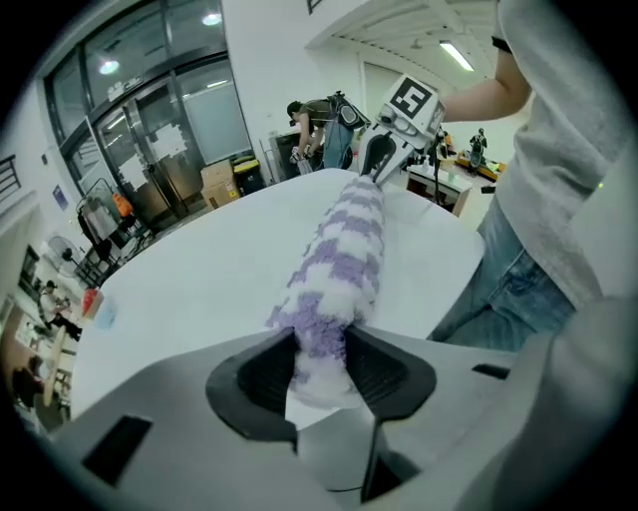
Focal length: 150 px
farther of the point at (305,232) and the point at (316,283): the point at (305,232)
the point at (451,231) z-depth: 273mm
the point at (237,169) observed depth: 2710mm
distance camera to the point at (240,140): 2763mm
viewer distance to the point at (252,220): 375mm
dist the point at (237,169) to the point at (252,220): 3299mm
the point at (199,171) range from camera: 2644mm
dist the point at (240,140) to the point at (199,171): 1177mm
